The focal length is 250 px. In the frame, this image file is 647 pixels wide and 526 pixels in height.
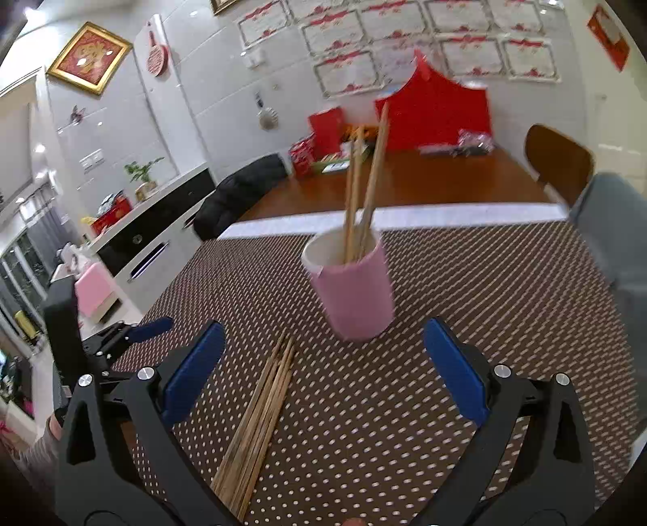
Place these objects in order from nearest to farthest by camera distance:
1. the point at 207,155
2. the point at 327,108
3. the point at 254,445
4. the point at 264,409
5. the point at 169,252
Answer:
1. the point at 254,445
2. the point at 264,409
3. the point at 327,108
4. the point at 169,252
5. the point at 207,155

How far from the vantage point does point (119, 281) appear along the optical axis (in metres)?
0.867

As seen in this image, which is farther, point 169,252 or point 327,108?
point 169,252

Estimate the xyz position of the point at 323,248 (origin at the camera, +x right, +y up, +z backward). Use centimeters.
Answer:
(-0.2, 0.1, -27.4)

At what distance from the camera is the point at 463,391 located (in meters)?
0.068

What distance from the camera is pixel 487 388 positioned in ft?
0.191

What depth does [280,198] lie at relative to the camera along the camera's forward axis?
746mm

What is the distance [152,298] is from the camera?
40.36 inches

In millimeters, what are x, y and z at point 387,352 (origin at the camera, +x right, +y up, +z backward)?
(69, -114, -253)

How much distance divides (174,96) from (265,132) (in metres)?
0.724

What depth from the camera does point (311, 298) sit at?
0.356 meters

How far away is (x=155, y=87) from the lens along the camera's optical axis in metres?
1.078

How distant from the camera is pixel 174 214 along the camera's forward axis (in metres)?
1.172

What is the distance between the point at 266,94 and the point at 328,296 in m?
1.152

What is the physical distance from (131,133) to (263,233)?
1.382 metres

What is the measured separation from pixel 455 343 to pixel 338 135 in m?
0.978

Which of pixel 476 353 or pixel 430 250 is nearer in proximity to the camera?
pixel 476 353

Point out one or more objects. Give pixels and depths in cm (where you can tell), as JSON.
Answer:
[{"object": "dotted mat", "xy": [484, 284], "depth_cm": 27.2}, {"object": "pink cup", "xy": [354, 288], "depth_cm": 22.2}, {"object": "brown table", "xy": [404, 181], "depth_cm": 59.2}, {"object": "wooden chair", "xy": [558, 162]}]
